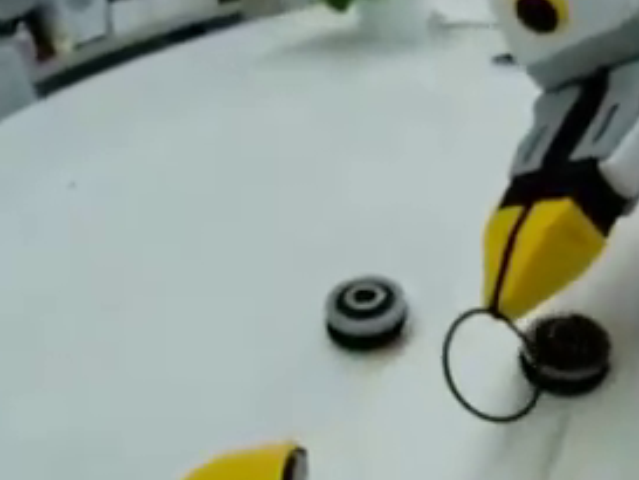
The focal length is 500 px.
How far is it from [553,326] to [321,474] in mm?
126

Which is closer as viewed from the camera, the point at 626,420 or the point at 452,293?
the point at 626,420

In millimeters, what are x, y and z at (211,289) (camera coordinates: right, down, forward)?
(-70, 31, 312)

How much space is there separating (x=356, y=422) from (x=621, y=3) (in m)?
0.217

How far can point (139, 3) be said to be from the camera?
7.301ft

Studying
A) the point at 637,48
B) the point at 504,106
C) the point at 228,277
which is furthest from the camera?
the point at 504,106

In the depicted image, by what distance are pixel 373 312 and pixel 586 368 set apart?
0.105 m

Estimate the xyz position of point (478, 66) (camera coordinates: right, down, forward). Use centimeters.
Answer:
(22.3, -25.6, 67.1)

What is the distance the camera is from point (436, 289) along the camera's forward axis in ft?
0.909

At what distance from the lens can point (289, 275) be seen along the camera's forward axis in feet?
1.020

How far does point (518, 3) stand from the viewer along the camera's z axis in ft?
0.646

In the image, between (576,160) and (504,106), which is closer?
(576,160)

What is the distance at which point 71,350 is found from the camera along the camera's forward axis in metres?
0.282

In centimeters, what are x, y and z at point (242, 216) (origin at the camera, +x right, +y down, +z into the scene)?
(-6.0, -1.7, 38.3)

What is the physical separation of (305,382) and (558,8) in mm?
211

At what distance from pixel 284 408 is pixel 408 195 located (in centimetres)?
20.3

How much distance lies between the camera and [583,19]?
7.05 inches

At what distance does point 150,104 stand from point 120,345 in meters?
0.525

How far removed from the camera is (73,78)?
224.0 cm

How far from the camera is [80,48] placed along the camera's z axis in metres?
2.021

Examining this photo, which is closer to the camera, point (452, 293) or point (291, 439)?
point (291, 439)

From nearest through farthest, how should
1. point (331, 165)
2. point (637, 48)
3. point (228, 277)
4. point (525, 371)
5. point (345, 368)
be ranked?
point (637, 48)
point (525, 371)
point (345, 368)
point (228, 277)
point (331, 165)

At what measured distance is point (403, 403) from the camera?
216mm
